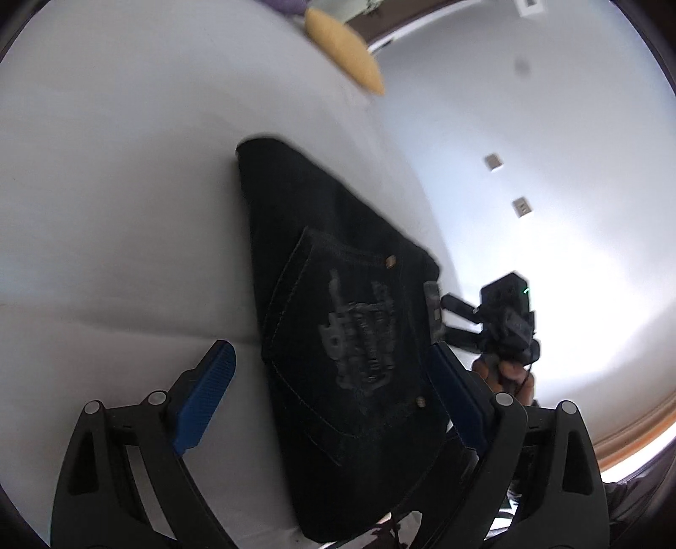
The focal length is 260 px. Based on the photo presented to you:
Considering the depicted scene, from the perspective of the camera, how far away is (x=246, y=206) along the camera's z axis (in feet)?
0.600

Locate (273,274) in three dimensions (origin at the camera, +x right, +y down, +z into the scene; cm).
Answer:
(-3.2, -0.4, 14.3)

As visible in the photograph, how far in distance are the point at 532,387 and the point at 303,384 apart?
0.336 metres

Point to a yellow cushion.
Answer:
[342,51]

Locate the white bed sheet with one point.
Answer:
(127, 169)

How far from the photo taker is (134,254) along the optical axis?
0.352 feet

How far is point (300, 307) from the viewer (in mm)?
142

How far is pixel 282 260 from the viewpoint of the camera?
0.145 meters

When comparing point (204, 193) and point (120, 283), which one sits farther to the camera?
point (204, 193)

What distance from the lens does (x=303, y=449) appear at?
0.404ft

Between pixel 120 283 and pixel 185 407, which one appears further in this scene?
pixel 120 283

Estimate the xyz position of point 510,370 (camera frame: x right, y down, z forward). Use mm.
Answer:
(239, 119, 276)

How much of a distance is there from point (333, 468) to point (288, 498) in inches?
1.56

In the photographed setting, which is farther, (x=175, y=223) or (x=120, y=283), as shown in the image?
(x=175, y=223)

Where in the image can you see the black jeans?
(338, 304)

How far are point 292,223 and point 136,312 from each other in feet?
0.328

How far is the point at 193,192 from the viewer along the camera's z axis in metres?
0.149

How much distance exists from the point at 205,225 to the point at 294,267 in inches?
2.59

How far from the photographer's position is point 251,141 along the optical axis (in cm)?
16.2

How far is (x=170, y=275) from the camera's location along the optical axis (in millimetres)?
122
